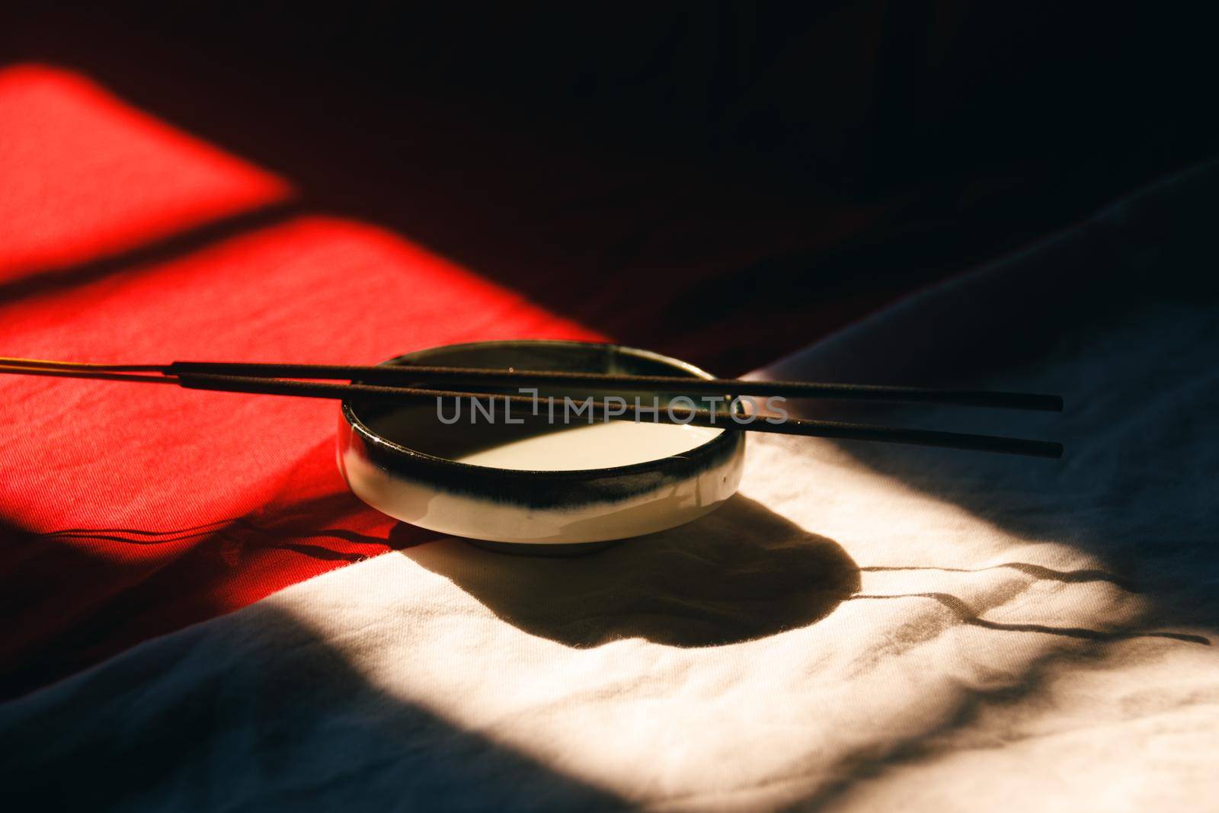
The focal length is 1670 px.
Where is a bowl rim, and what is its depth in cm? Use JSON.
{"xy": [546, 475], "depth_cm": 41.4}
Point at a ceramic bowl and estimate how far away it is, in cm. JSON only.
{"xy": [528, 494], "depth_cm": 41.6}
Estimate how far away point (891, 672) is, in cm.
41.4
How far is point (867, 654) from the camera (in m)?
0.420
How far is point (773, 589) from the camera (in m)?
0.454
